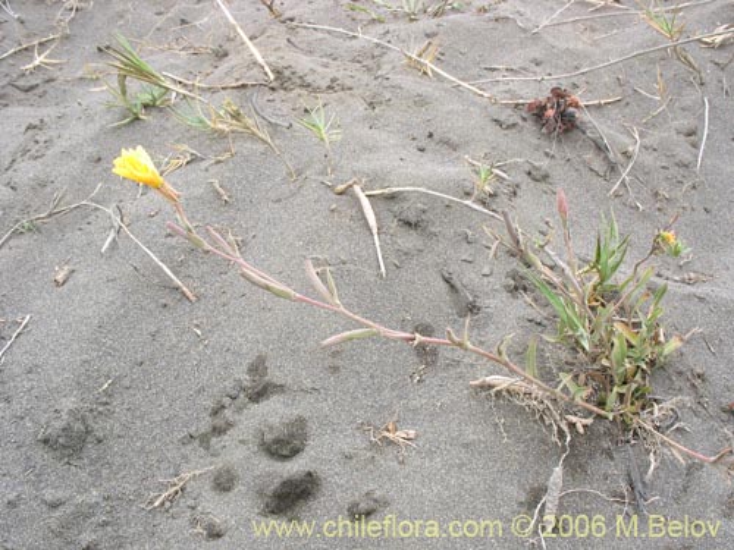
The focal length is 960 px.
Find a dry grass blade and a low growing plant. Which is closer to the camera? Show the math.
Dry grass blade: pixel (401, 52), depth ≈ 98.4 cm
Low growing plant: pixel (605, 314), depth ≈ 66.2 cm
Depths: 66.2 < 98.4
Closer to the camera: low growing plant
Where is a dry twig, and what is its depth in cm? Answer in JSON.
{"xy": [435, 194], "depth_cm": 78.3}
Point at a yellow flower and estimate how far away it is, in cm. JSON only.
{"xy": [143, 172], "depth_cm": 65.8}
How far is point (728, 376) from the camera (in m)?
0.71
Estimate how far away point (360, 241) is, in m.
0.76
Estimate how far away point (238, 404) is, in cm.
68.5
